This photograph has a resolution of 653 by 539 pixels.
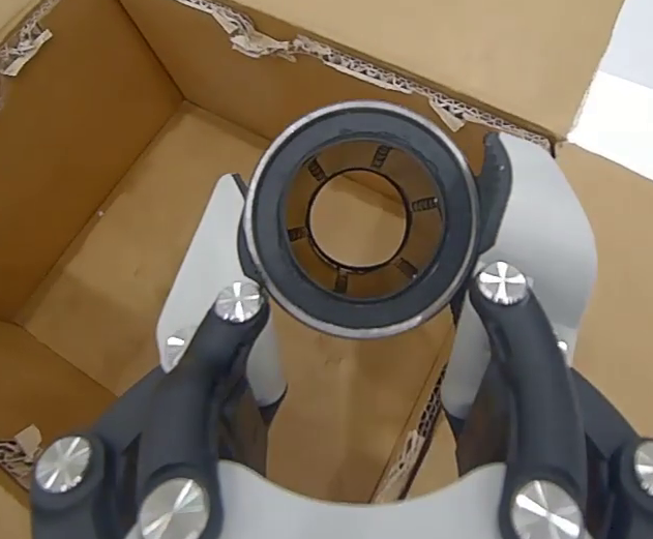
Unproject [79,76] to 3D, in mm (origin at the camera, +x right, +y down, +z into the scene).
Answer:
(-166, -128, 324)

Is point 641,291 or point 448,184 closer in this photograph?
point 448,184

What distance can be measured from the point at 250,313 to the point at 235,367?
0.39 inches

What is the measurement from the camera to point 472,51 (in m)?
0.22

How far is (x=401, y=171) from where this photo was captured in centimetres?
10.6

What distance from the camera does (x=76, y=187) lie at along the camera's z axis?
1.247 ft

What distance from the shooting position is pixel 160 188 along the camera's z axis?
1.343 feet

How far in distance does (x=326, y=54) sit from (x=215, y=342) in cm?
19.8

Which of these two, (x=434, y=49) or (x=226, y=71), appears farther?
(x=226, y=71)

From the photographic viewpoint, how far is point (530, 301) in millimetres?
82

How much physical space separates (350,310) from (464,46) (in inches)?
6.95

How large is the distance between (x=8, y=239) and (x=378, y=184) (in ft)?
0.84

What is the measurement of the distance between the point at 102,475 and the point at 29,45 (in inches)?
11.55

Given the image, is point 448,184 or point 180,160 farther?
point 180,160

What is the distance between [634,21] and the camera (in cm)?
107.8

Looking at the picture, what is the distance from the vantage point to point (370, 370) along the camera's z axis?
1.142ft

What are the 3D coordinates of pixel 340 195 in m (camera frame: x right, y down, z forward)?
(0.009, -0.058, 0.382)

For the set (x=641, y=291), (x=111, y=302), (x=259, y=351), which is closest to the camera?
(x=259, y=351)

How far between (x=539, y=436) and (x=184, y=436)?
50mm

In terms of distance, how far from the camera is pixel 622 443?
74 mm

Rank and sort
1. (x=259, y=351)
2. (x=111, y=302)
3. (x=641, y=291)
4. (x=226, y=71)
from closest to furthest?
(x=259, y=351) < (x=641, y=291) < (x=226, y=71) < (x=111, y=302)

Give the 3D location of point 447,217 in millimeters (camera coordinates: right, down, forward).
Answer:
(24, -10, 98)

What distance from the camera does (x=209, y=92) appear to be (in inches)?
14.94
